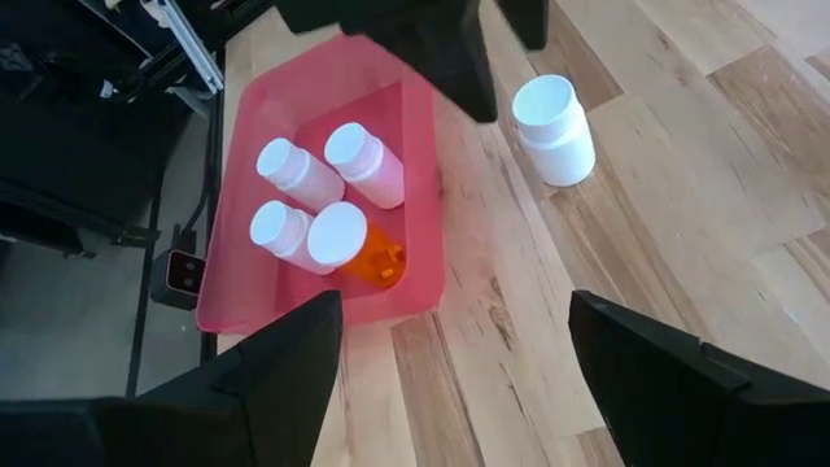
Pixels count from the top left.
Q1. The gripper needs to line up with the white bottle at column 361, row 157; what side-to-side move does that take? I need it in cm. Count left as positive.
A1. +5.4

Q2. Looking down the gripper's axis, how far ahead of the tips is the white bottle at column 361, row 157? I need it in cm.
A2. 20.4

